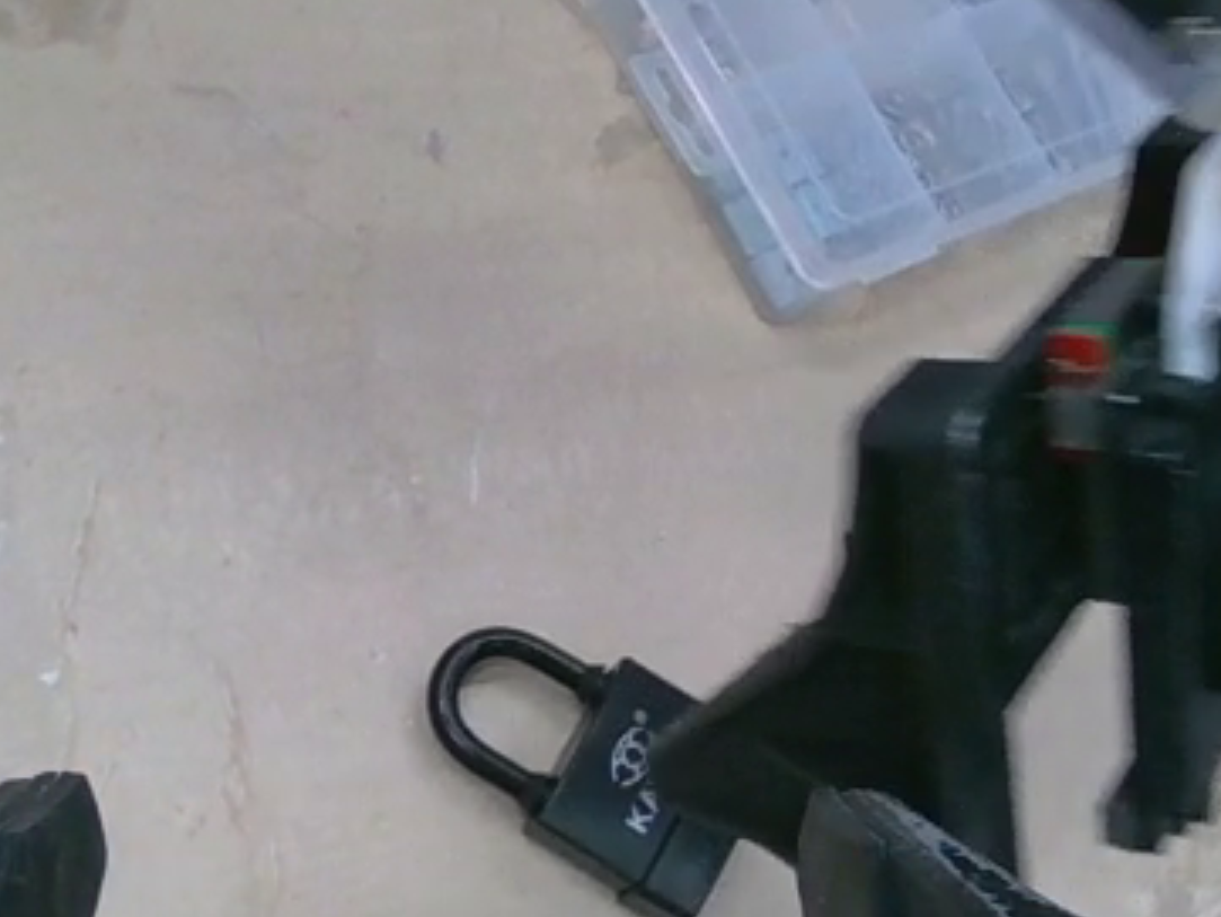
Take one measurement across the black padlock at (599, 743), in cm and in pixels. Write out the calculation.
Actual size ≈ 5.2 cm
Opposite edges: (532, 833), (652, 674)
Size in the image = sqrt((652 - 532)^2 + (833 - 674)^2) = 199 px
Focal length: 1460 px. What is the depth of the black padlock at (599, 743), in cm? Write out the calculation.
Depth = focal length * actual size / size in the image = 1460 * 5.2 / 199 = 38.2 cm
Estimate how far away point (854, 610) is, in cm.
22.0
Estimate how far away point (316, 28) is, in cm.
44.0
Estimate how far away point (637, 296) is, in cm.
44.6
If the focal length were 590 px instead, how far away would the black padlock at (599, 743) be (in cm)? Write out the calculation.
Depth = focal length * actual size / size in the image = 590 * 5.2 / 199 = 15.4 cm
